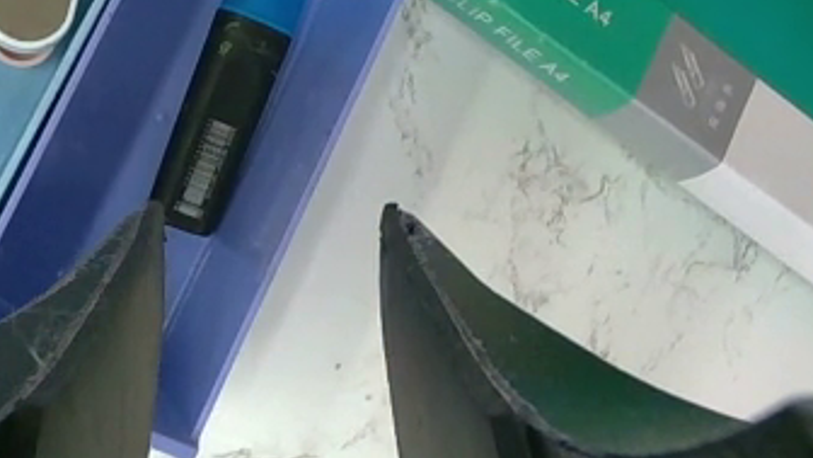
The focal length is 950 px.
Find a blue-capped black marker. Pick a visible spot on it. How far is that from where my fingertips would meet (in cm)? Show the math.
Where the fingertips would meet: pixel (271, 234), depth ≈ 14.9 cm
Blue-capped black marker: pixel (257, 15), depth ≈ 31.4 cm
Ahead = object depth - fingertip depth = 31.4 - 14.9 = 16.5 cm
Right of the fingertips ≈ -0.7 cm
Down from the fingertips ≈ -4.9 cm
Straight-line distance = √(ahead² + right² + down²) = √(16.5² + (-0.7)² + (-4.9)²) = 17.2 cm
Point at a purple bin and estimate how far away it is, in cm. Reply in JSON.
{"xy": [90, 165], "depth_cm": 31.6}
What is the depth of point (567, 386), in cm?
7.9
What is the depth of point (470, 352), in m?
0.09
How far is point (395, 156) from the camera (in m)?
0.35
